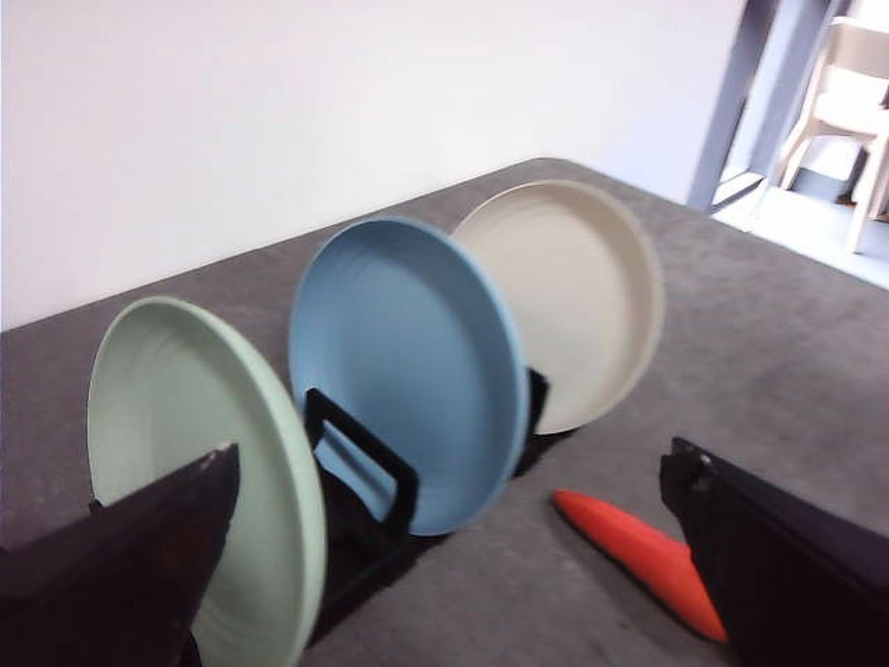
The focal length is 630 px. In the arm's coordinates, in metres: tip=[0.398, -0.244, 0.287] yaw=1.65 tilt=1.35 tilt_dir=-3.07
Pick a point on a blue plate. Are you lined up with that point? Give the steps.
Blue plate: pixel (403, 332)
Going straight down, the gripper lands: below the image
Gap right in the image ~ -0.027 m
Gap up in the image ~ 0.260 m
Image right, in the arm's axes = (cos(yaw), sin(yaw)) = (cos(1.65), sin(1.65)) = (-0.079, 0.997)
Image up, in the arm's axes = (-sin(yaw), cos(yaw)) = (-0.997, -0.079)
Move = gap right * image right + gap up * image up = -0.027 * (-0.079, 0.997) + 0.260 * (-0.997, -0.079) = (-0.257, -0.047) m
New position = tip + move = (0.398, -0.244) + (-0.257, -0.047) = (0.141, -0.291) m
Length of the move = sqrt((-0.257)**2 + (-0.047)**2) = 0.261 m
Lined up (within 0.02 m)? 0.261 >= 0.02, so no
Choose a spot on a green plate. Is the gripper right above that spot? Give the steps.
Green plate: pixel (181, 385)
Going straight down, the gripper lands: below the image
Gap right in the image ~ -0.143 m
Gap up in the image ~ 0.181 m
Image right, in the arm's axes = (cos(yaw), sin(yaw)) = (cos(1.65), sin(1.65)) = (-0.079, 0.997)
Image up, in the arm's axes = (-sin(yaw), cos(yaw)) = (-0.997, -0.079)
Move = gap right * image right + gap up * image up = -0.143 * (-0.079, 0.997) + 0.181 * (-0.997, -0.079) = (-0.169, -0.157) m
New position = tip + move = (0.398, -0.244) + (-0.169, -0.157) = (0.229, -0.401) m
Length of the move = sqrt((-0.169)**2 + (-0.157)**2) = 0.231 m
Lined up (within 0.02 m)? 0.231 >= 0.02, so no
